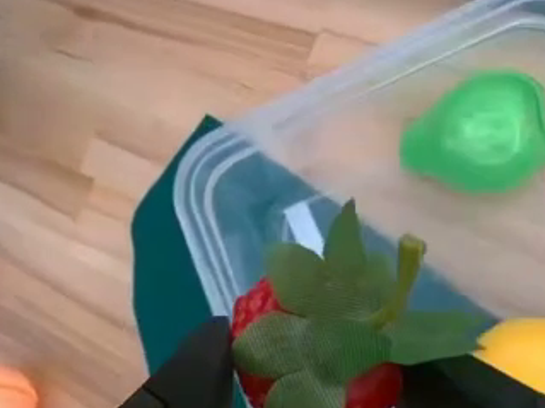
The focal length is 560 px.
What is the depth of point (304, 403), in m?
0.087
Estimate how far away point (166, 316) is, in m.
0.280
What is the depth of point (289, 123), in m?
0.214
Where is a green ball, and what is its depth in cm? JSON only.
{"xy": [480, 130], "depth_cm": 21.5}
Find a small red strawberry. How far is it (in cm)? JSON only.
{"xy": [320, 388], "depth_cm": 8.7}
